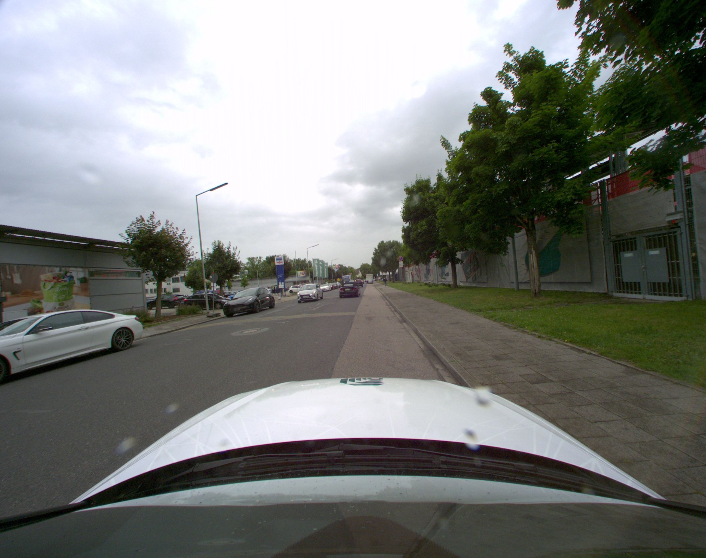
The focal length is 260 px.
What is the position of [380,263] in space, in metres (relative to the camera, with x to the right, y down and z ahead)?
(5.39, -3.26, 63.05)

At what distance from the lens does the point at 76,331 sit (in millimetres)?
6666

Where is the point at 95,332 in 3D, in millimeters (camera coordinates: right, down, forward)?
(-7058, 1453, 7104)

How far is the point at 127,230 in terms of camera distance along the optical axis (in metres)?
15.5

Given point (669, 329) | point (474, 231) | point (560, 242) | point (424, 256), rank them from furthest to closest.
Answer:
point (424, 256) → point (560, 242) → point (474, 231) → point (669, 329)

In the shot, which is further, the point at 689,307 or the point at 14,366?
the point at 689,307

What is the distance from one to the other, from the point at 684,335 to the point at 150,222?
22029mm

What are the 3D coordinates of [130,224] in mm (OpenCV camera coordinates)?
(-13286, -3024, 15419)

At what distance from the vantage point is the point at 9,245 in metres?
12.5

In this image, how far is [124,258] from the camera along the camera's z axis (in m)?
18.3

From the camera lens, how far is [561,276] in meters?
12.0

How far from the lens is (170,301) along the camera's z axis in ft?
103

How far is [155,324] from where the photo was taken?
14.4m

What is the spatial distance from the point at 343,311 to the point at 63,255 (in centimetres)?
1603

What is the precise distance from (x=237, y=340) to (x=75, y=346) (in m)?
3.78

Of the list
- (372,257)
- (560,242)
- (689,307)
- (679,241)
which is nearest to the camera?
(689,307)

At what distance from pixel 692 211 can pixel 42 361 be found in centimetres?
1633

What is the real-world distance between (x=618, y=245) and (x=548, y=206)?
8.80 ft

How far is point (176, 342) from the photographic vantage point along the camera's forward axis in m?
8.06

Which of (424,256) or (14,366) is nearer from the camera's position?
(14,366)

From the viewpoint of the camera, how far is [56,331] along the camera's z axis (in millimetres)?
6308

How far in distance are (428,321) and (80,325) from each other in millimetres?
9414

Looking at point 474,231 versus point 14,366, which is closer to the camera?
point 14,366
